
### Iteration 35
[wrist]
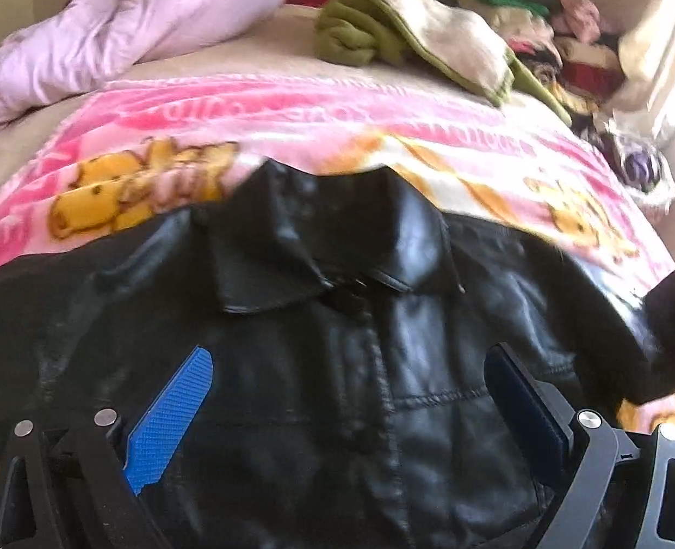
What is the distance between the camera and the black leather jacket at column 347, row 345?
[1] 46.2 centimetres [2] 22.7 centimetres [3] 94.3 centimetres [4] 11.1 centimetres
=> 2

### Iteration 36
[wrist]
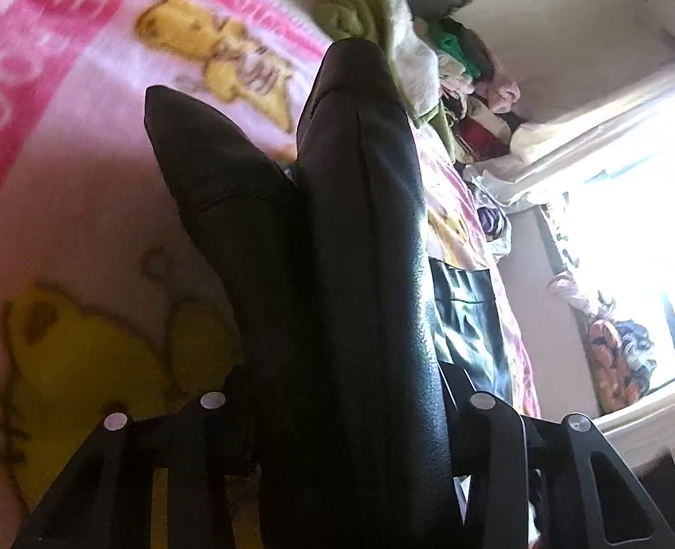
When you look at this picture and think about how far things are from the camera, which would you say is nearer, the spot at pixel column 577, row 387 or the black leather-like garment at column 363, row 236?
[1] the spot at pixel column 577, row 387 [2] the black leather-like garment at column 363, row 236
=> 2
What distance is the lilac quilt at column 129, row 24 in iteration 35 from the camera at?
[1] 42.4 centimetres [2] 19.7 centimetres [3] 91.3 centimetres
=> 1
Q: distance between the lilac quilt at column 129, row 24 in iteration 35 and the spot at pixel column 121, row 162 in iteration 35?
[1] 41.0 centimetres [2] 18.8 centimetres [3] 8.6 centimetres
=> 1
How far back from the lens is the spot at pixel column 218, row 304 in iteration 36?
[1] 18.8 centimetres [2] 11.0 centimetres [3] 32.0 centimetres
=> 1
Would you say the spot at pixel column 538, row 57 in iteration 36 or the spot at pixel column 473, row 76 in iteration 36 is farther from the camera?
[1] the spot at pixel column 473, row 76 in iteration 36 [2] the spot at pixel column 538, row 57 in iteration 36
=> 2
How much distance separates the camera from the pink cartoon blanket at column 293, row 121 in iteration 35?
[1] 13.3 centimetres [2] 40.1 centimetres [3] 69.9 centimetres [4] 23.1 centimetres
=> 2
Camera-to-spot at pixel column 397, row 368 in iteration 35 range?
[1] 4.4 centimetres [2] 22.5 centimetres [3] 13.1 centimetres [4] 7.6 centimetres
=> 2
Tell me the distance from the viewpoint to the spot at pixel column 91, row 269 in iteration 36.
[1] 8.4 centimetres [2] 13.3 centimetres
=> 2
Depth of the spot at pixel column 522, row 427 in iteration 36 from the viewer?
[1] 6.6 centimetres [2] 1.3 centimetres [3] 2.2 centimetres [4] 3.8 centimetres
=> 1
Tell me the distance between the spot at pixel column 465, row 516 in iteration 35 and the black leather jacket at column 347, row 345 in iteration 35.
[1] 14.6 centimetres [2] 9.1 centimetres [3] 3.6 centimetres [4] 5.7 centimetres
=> 1
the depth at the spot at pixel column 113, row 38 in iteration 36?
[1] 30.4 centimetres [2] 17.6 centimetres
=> 2
